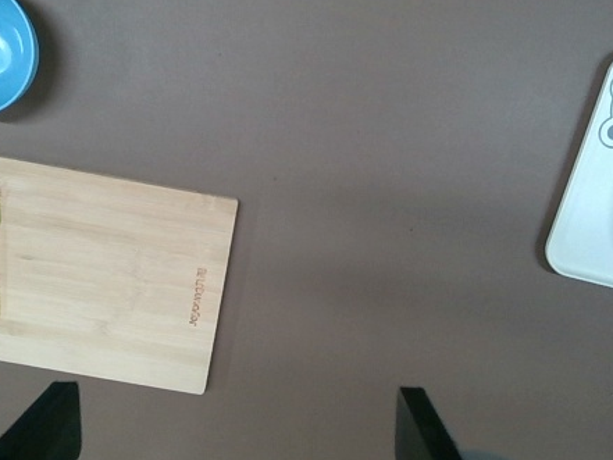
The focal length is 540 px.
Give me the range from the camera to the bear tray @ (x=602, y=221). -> approx. 64.6 centimetres
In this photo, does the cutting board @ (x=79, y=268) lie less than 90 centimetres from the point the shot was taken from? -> yes
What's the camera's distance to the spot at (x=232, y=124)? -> approx. 58.9 centimetres
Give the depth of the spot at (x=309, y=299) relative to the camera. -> approx. 64.0 centimetres
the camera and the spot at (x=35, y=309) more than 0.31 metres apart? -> yes
